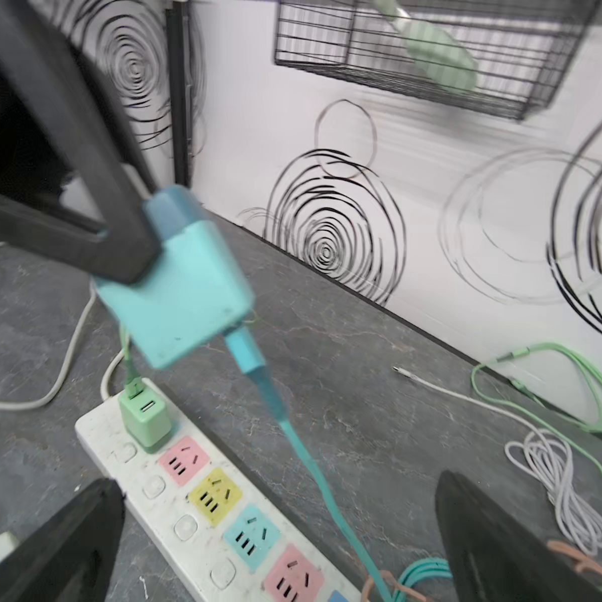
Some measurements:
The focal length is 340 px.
Operator: From the green charger @ (145, 417), is the gripper toward the left or right edge of the image?
Robot: right
Operator: Which horizontal direction in the frame should the gripper slide to get away from the plug @ (182, 292)?
Robot: right
Operator: Quick one: down or up in the image to get the gripper lined up with the plug @ (182, 292)?
Robot: up
